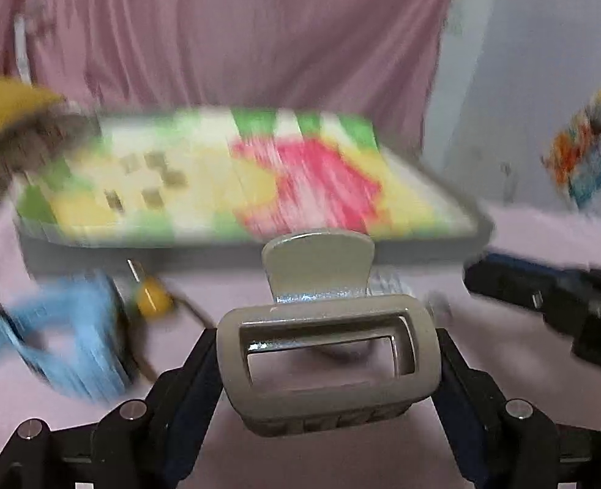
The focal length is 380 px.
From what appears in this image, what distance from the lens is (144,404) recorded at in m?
0.076

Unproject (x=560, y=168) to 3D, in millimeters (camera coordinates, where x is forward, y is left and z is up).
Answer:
(974, -822, 240)

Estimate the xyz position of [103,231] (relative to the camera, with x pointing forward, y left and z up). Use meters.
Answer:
(0.230, 0.133, 0.008)

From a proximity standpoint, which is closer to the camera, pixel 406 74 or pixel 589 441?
pixel 589 441

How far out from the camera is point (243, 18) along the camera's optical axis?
105.7 centimetres

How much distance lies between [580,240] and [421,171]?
0.250m

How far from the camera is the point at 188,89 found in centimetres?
118.9

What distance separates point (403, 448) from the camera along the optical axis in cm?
15.0

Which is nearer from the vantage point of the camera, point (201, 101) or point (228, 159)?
point (228, 159)

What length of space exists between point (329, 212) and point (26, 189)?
0.754ft

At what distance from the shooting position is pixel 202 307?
201 mm

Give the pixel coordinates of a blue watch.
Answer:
(74, 345)

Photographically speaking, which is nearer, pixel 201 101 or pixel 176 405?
pixel 176 405

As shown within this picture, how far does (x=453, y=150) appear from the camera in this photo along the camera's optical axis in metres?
1.515

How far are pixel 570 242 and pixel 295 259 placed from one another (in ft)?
1.410

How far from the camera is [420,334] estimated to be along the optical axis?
0.099 metres

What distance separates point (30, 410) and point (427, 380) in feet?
0.532

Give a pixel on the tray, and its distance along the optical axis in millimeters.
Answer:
(147,254), 196 millimeters

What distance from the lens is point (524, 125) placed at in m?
1.123

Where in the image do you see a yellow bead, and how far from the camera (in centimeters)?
(150, 296), 17.5 centimeters
